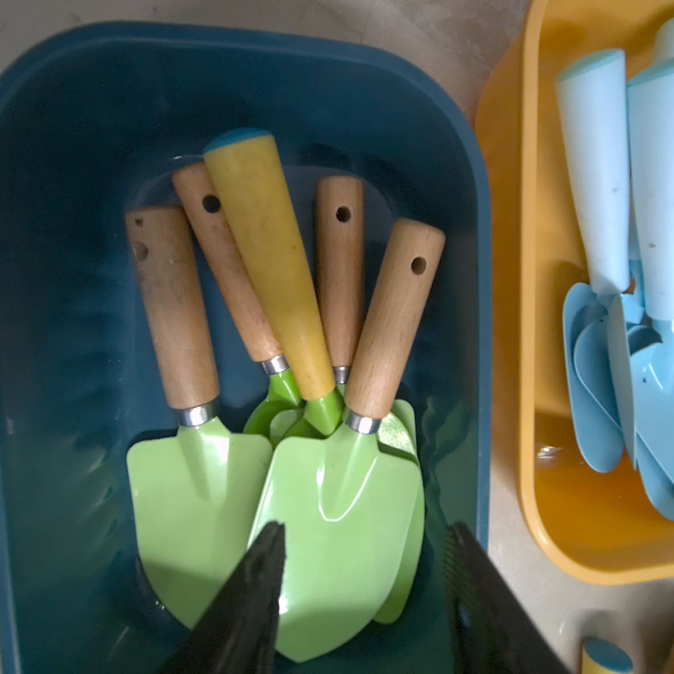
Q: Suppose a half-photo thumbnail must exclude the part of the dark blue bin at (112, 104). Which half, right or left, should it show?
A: Right
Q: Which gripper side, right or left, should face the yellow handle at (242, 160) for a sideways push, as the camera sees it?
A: Left
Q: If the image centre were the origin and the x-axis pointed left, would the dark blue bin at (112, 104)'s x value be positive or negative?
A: Positive
